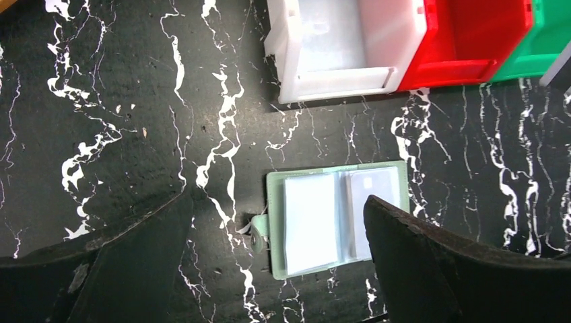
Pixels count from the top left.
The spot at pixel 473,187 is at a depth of 35.3 cm.
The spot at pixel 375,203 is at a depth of 13.1 cm.
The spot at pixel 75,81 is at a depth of 24.1 cm.
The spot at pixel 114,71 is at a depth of 24.9 cm.
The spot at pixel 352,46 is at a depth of 30.5 cm.
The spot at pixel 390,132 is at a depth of 32.1 cm.
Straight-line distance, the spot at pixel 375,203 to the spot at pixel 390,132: 21.3 cm.
